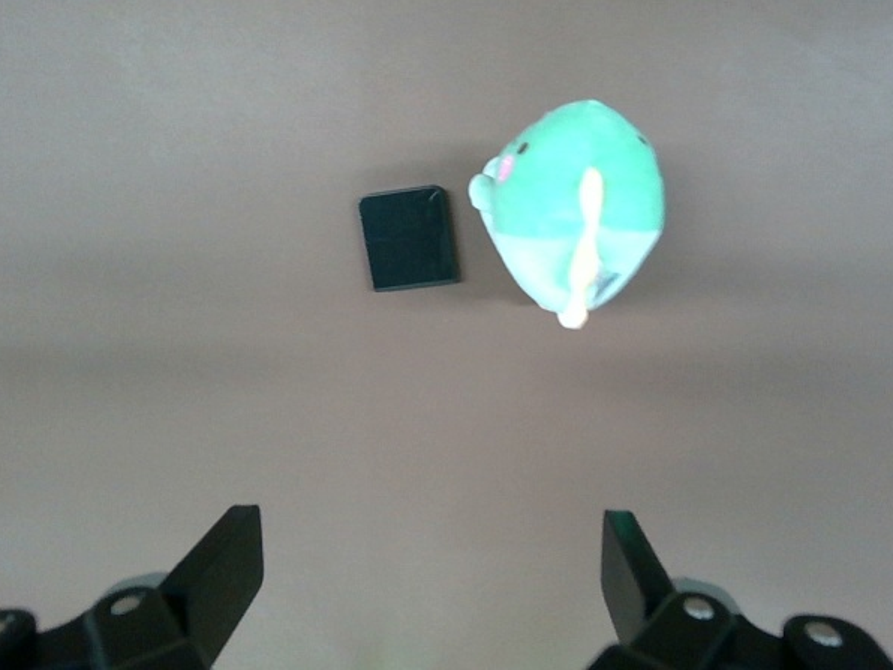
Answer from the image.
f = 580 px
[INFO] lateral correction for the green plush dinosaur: Right.
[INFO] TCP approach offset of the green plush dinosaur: 16 centimetres.
